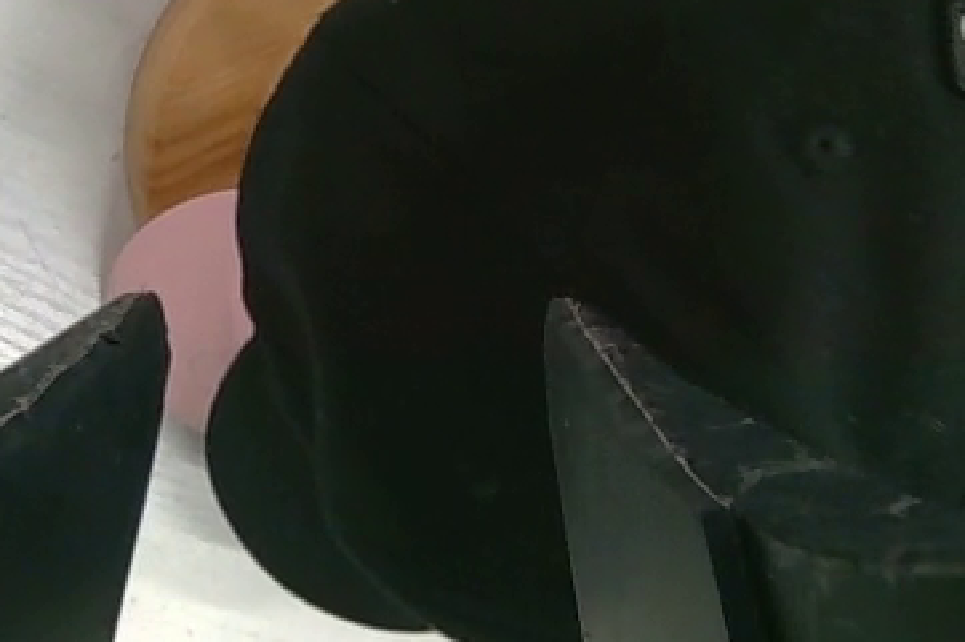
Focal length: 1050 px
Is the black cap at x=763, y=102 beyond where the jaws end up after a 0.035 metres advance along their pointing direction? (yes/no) No.
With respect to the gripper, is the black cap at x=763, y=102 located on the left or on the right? That's right.
